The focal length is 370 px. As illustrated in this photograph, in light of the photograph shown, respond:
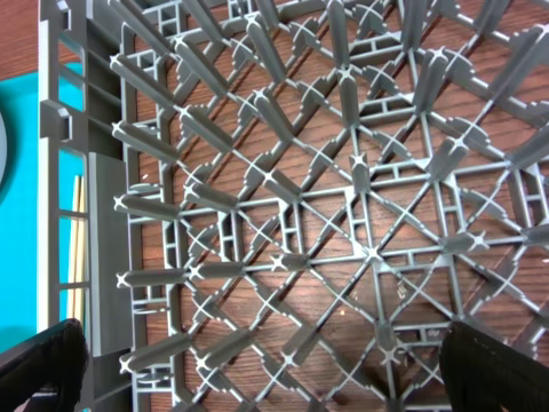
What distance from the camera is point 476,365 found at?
0.08 metres

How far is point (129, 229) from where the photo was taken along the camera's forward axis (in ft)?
1.07

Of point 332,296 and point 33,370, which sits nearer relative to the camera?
point 33,370

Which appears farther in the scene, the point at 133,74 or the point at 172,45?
the point at 172,45

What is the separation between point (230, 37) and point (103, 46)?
0.12 m

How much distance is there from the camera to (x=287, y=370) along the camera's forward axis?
0.940 ft

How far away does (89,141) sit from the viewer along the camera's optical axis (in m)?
0.30

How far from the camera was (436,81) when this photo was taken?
0.23m

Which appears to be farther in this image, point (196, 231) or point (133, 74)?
point (196, 231)

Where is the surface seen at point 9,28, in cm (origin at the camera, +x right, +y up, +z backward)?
(-31.5, 21.1, -42.6)

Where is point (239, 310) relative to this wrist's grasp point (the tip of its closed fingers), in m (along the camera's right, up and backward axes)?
(-0.025, -0.051, -0.207)

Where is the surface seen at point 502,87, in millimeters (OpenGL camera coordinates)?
(155, 80, -255)

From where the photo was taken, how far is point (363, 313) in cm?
27.3

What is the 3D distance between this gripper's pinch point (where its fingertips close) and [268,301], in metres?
0.20

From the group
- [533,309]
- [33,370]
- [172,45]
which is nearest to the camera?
[33,370]

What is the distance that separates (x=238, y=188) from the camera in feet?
1.05

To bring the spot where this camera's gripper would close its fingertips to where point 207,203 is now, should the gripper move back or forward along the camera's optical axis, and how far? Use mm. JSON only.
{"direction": "forward", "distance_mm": 162}

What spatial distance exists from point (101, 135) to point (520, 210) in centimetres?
33.0

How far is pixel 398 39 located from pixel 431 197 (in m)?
0.13

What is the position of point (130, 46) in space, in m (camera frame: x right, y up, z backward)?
(-0.143, 0.159, -0.362)

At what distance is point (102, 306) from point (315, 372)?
17.0 cm

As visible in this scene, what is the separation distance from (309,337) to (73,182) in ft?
0.90

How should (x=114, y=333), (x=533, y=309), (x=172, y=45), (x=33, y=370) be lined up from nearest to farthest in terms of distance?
(x=33, y=370) → (x=533, y=309) → (x=114, y=333) → (x=172, y=45)

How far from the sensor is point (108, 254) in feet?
0.97

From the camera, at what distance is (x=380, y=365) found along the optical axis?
0.27 metres

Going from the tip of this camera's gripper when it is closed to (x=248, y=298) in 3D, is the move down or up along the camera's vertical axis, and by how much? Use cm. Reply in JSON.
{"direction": "down", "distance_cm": 4.0}

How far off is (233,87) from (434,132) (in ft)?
0.57
